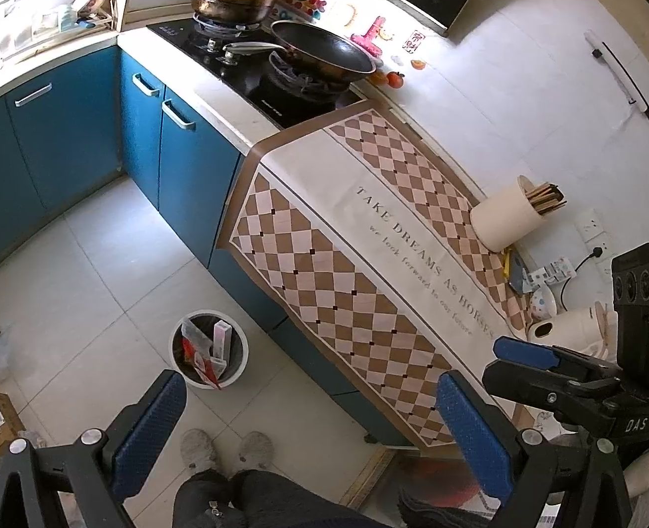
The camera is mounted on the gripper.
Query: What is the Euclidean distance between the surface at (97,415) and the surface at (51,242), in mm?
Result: Looks like 757mm.
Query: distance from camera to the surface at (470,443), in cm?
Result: The depth is 7.9cm.
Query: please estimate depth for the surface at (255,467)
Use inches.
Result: 34.1in or so.
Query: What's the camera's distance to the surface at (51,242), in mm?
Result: Roughly 909mm from the viewpoint.
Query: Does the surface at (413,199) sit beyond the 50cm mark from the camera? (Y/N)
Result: Y
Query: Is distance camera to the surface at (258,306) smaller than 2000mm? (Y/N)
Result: Y
